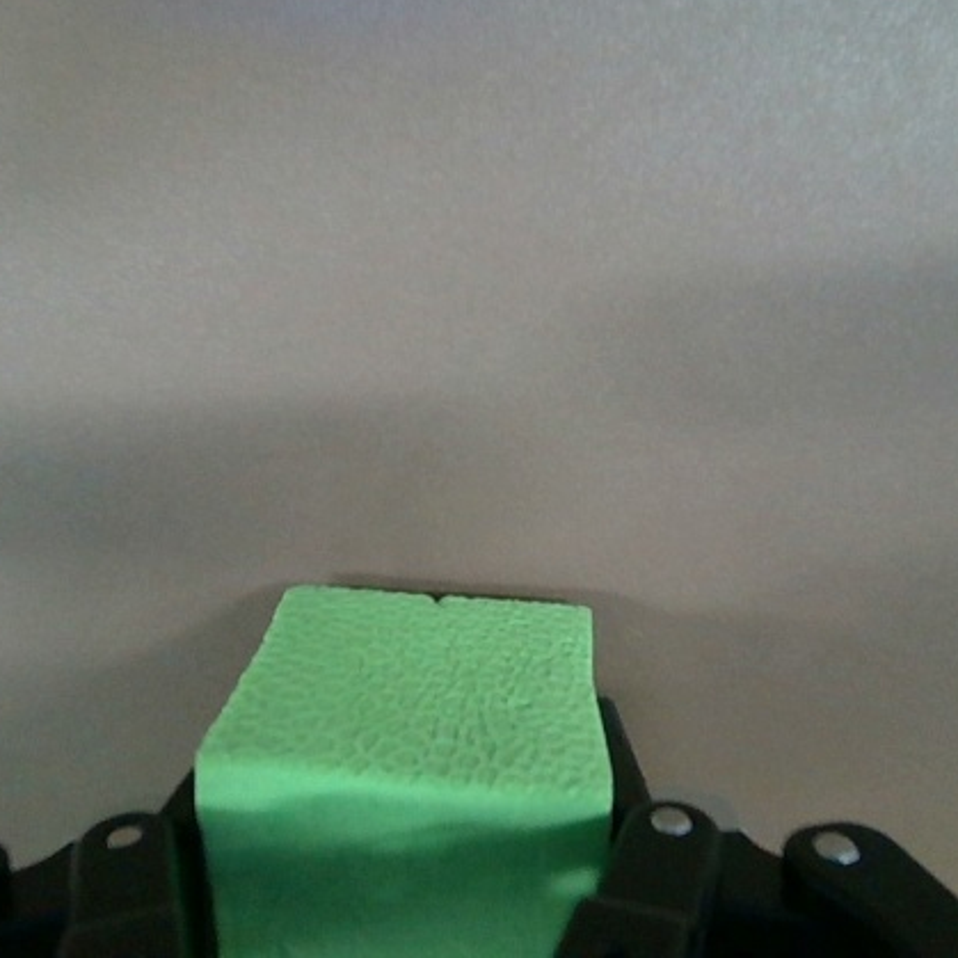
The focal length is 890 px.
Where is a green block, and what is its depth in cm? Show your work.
Location: (403, 764)
Endpoints: (195, 772), (609, 772)
Size in the image = 609 - 195 = 414 px
Physical size ≈ 5.6 cm
Depth = focal length * physical size / size in the image = 890 * 5.6 / 414 = 12.0 cm
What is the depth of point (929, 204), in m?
0.166
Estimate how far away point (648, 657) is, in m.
0.185
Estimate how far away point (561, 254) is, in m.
0.171
